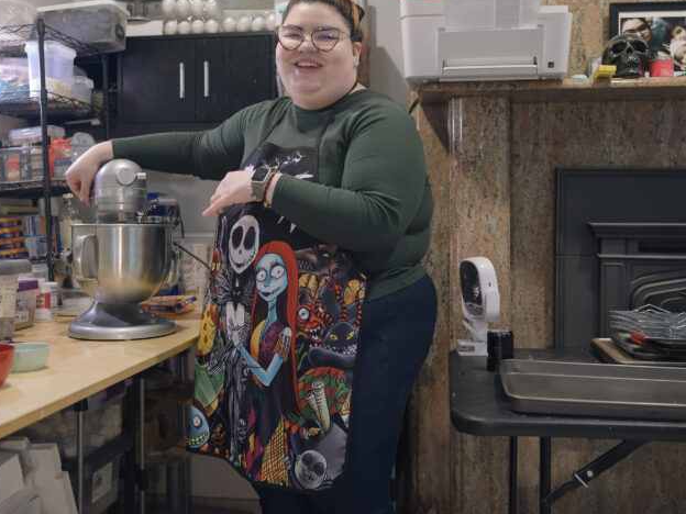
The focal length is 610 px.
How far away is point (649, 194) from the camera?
1950 millimetres

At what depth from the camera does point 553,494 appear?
1.32 m

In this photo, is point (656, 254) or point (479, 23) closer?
point (479, 23)

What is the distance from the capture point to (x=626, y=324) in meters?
1.76

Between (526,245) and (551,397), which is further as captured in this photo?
(526,245)

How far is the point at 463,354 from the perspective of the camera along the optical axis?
5.90 ft

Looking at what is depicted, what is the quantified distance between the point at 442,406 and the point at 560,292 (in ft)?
1.75

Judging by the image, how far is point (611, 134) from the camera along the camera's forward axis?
6.48 ft

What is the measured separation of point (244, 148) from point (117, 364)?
2.10ft

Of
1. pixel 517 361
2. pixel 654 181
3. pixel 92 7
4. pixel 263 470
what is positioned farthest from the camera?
pixel 92 7

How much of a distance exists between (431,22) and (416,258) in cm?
73

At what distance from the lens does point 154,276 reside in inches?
63.9

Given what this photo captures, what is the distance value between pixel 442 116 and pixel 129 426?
1.40 meters

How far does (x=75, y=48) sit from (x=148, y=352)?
172cm

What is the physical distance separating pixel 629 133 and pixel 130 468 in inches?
74.2

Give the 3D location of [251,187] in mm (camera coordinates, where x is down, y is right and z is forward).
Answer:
(-146, -191, 1246)

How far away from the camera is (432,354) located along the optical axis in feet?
6.62

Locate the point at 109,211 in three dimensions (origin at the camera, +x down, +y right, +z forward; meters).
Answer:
(-0.12, -0.62, 1.58)

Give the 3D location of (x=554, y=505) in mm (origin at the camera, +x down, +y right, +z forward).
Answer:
(805, 685, 2052)

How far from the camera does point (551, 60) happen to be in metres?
1.66

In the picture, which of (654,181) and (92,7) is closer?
(654,181)

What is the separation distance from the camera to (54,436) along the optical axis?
1680 millimetres

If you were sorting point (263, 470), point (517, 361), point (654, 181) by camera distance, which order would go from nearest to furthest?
1. point (263, 470)
2. point (517, 361)
3. point (654, 181)
